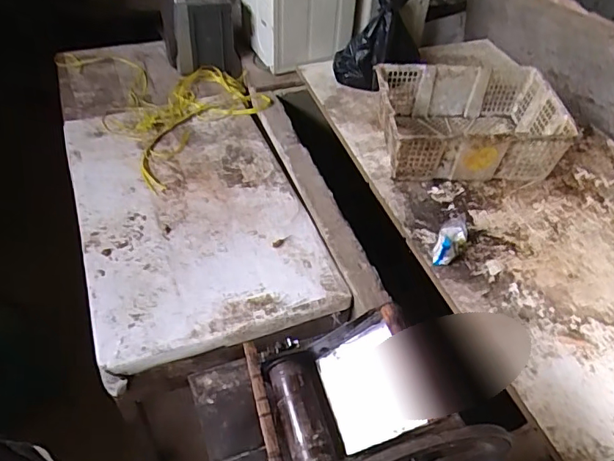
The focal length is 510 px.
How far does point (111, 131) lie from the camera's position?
4.773 ft

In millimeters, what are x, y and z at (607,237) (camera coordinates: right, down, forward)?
(734, 17, 1242)

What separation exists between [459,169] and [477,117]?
339 mm

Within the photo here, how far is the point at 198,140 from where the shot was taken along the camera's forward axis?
4.742 feet

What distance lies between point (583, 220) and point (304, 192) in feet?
2.321

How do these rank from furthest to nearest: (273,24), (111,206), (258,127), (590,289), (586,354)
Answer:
1. (273,24)
2. (258,127)
3. (111,206)
4. (590,289)
5. (586,354)

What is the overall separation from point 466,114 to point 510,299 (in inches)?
27.56

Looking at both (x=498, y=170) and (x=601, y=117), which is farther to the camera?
(x=601, y=117)

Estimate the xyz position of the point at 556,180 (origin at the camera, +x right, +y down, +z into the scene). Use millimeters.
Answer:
(675, -136, 1377)

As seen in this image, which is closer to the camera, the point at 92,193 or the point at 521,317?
the point at 521,317

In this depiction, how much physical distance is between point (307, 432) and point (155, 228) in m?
0.704

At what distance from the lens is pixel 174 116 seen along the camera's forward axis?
146.9 cm

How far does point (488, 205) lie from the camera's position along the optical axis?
1305 millimetres

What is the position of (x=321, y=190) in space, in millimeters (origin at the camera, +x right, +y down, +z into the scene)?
(39, -106, 1348)

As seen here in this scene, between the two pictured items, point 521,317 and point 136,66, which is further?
point 136,66

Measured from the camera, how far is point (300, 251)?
1194mm

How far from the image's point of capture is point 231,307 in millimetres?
1068

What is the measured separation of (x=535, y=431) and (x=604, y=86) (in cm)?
110.8

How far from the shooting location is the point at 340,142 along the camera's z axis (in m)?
1.406

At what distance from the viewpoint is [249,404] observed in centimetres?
92.2

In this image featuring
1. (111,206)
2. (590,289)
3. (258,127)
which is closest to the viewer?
(590,289)

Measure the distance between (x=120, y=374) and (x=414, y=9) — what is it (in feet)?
4.605

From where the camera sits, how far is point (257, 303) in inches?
42.53
